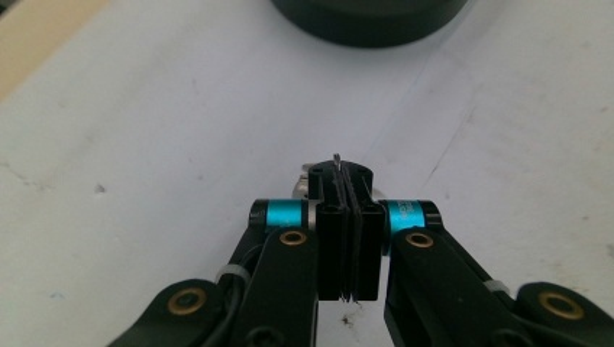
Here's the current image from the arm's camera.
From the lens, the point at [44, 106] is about 19.6 centimeters away.
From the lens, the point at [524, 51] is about 19.9 centimeters away.
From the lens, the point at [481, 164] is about 18.0 centimeters away.
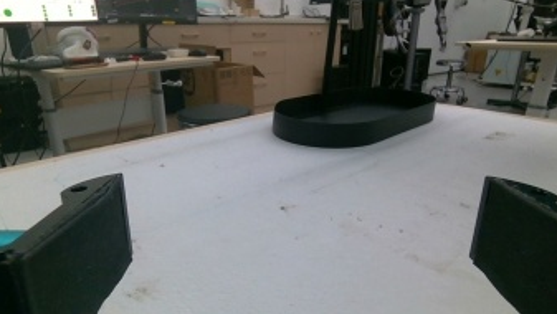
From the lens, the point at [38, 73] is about 131.5 centimeters away.
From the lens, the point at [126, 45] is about 213.9 centimeters away.
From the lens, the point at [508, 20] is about 405.7 centimeters away.
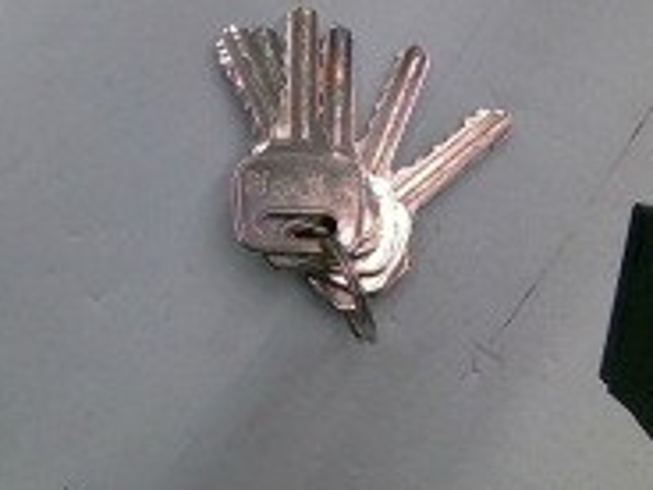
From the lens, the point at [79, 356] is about 14.5 centimeters away.
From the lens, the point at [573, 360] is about 15.8 centimeters away.
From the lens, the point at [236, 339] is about 15.0 centimeters away.
